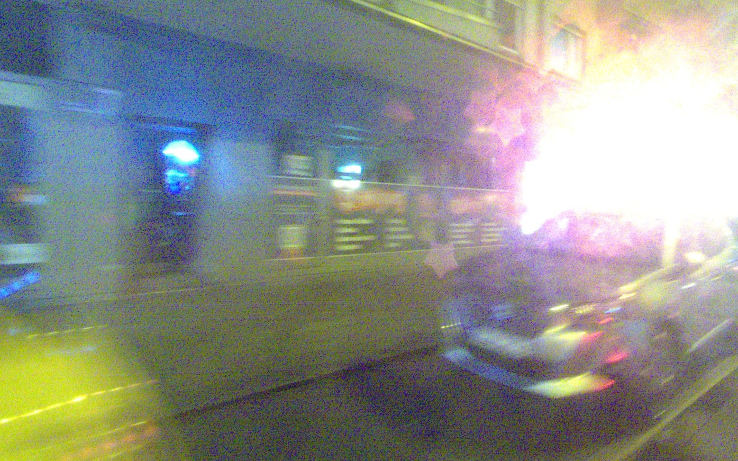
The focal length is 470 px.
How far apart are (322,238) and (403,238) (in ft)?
6.01

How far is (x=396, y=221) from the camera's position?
8839 millimetres

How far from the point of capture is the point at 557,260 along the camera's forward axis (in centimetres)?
381

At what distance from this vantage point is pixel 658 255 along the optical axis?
3862 mm

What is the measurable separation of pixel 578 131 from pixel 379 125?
6961 mm

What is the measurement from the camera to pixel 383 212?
8.66m

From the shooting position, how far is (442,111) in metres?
9.48

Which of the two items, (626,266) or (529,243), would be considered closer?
(626,266)

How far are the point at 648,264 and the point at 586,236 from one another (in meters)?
1.64

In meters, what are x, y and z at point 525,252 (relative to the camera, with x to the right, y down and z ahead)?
(1.43, 0.19, 4.25)

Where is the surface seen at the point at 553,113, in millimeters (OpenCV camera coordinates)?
(4531, -2772, 11304)

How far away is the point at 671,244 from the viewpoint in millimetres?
3857

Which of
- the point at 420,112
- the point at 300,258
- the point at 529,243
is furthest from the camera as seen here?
the point at 420,112

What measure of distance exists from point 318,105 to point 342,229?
6.67ft

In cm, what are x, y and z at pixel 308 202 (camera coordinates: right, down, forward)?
(-98, -44, 767)

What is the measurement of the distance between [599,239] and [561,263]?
1.65 m

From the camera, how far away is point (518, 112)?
10937 mm

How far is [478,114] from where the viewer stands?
33.5 ft

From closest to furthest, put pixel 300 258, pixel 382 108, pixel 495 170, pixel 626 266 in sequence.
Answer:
pixel 626 266 < pixel 300 258 < pixel 382 108 < pixel 495 170

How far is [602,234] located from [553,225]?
589 millimetres

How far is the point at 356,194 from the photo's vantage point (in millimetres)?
8218

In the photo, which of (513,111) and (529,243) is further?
(513,111)

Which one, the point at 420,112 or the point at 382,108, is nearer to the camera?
the point at 382,108
